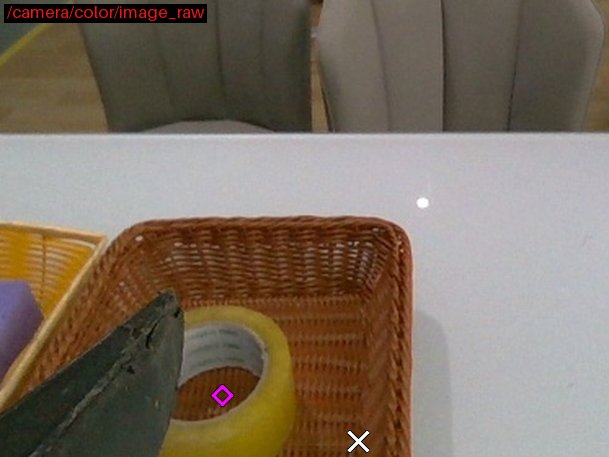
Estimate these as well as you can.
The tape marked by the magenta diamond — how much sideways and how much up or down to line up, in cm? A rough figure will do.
left by 14, then down by 31
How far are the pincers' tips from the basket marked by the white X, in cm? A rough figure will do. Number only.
38
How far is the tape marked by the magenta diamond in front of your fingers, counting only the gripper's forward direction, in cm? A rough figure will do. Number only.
25
